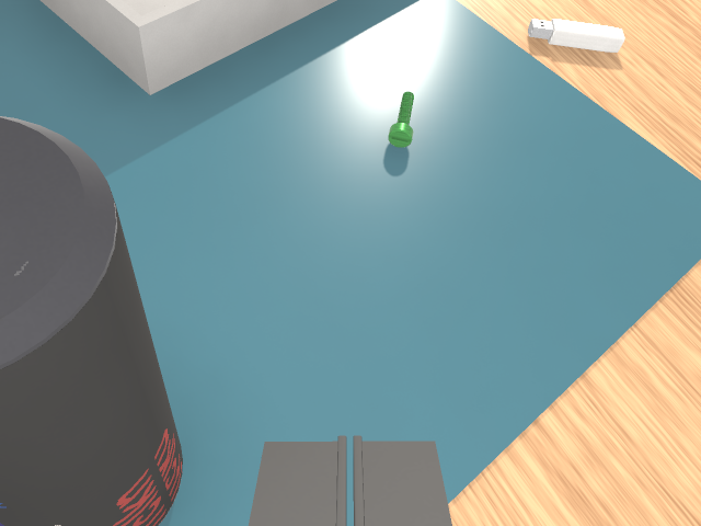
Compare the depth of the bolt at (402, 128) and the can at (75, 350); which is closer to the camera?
can

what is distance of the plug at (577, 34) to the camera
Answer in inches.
14.3

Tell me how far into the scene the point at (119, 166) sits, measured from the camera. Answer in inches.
10.9

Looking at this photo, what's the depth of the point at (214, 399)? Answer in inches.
8.8

